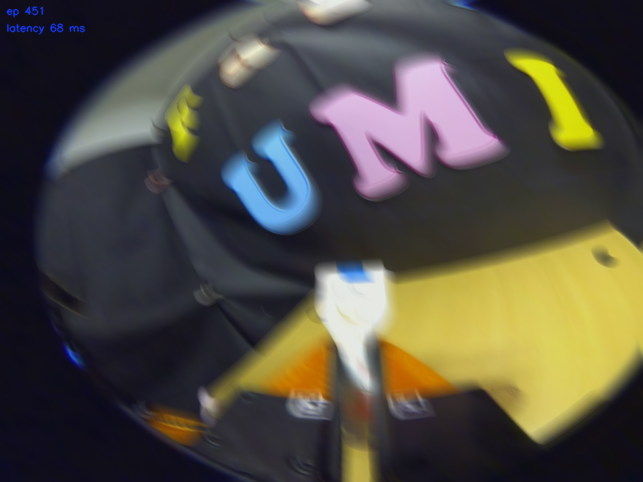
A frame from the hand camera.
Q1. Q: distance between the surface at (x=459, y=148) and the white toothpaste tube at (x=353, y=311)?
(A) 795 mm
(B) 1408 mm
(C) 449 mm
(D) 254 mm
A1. C

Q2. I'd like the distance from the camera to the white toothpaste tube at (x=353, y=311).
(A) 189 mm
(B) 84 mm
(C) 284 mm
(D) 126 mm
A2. D

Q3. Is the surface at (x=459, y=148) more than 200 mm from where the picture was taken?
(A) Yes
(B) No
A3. A

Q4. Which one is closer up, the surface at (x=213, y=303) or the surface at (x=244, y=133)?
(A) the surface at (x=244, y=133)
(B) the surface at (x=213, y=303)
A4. A

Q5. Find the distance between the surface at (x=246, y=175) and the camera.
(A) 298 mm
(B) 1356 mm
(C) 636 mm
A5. C

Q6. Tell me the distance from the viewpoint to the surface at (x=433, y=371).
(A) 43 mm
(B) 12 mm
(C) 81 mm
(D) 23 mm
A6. C

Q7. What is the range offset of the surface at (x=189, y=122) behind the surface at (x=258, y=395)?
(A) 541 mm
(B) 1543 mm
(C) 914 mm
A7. A

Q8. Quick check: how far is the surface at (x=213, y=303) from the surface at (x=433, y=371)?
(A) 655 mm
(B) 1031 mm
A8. B

